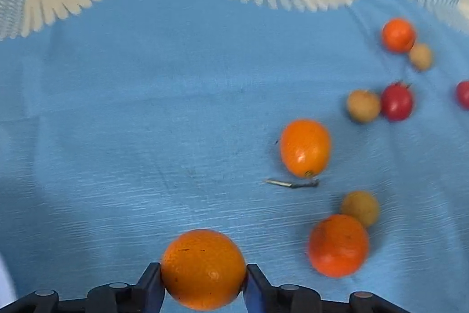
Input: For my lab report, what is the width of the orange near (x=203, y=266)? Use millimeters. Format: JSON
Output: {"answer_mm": 33}
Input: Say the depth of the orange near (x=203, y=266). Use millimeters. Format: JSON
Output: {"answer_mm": 125}
